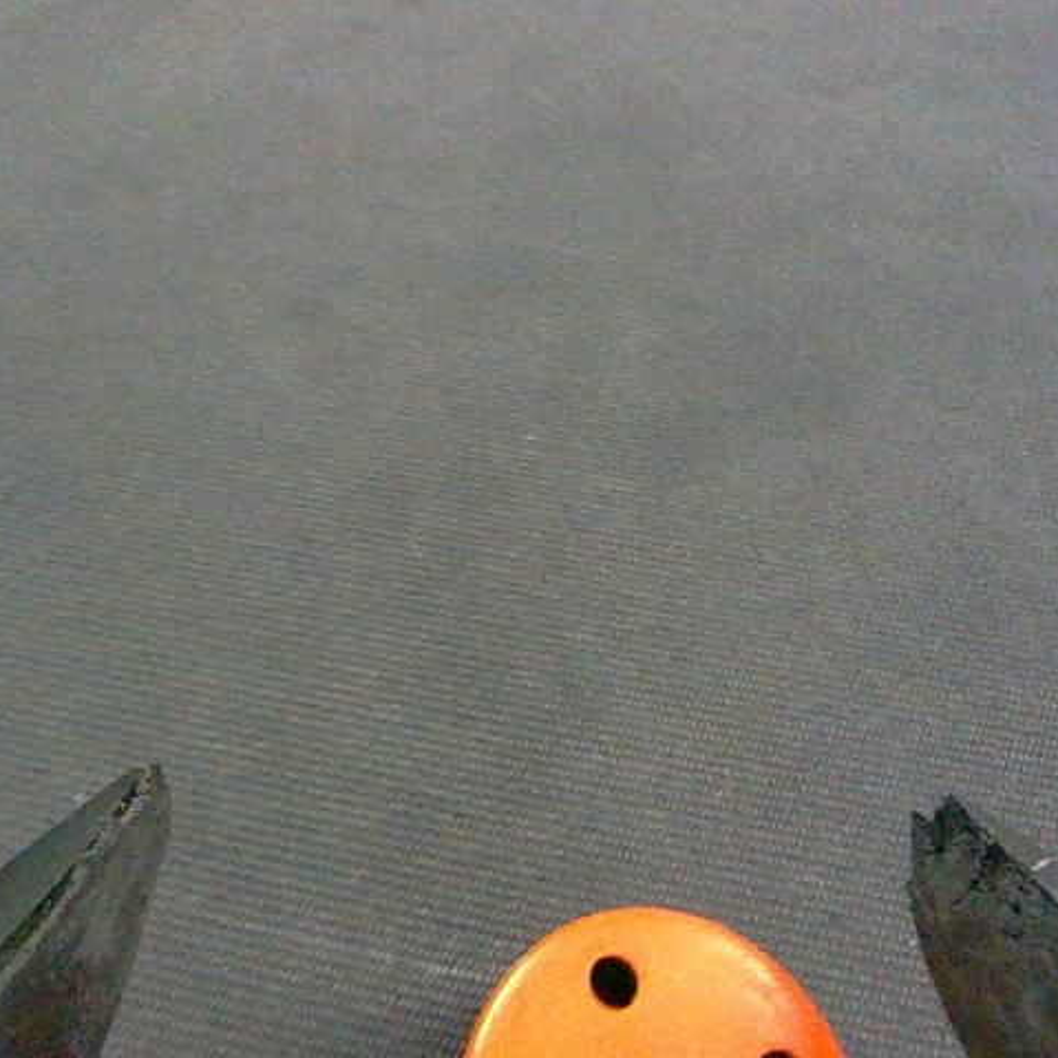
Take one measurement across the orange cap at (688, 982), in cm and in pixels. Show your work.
Real size: about 3.4 cm
Endpoints: (500, 982), (798, 982)
Size in the image = 798 - 500 = 298 px
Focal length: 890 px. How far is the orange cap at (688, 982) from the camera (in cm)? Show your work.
Depth = focal length * real size / size in the image = 890 * 3.4 / 298 = 10.2 cm
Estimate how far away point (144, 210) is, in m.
0.301
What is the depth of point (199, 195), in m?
0.306
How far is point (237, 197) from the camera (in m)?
0.305
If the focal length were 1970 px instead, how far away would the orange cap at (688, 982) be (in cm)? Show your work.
Depth = focal length * real size / size in the image = 1970 * 3.4 / 298 = 22.5 cm
